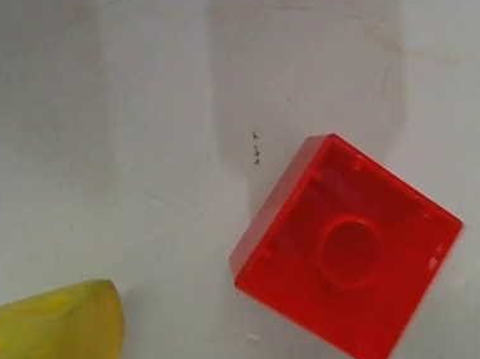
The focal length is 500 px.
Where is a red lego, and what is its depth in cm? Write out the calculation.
Location: (344, 247)
Opposite edges: (299, 323), (389, 173)
Apparent size = √((389 − 299)² + (323 − 173)²) = 175 px
Physical size ≈ 3.1 cm
Distance from the camera = focal length × physical size ÷ apparent size = 500 × 3.1 ÷ 175 = 8.9 cm
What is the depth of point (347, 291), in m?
0.089
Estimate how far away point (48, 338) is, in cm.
7.1
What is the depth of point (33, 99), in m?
0.100
